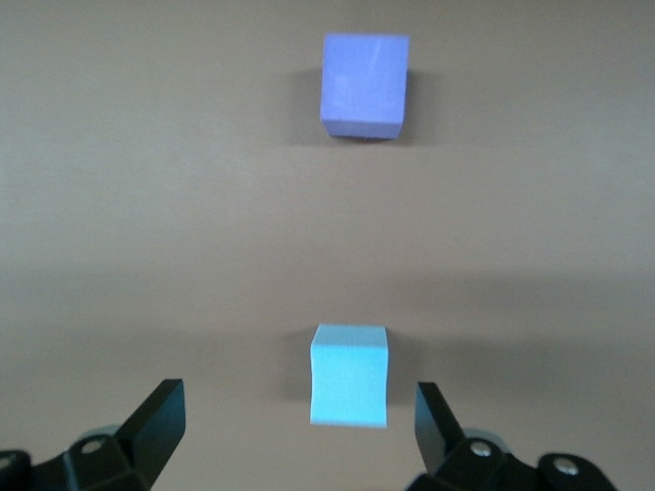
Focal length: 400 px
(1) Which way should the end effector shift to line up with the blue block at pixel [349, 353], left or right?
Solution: right
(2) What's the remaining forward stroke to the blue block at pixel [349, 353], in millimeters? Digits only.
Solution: 132
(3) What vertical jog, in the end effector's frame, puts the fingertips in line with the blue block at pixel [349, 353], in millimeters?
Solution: 36 down
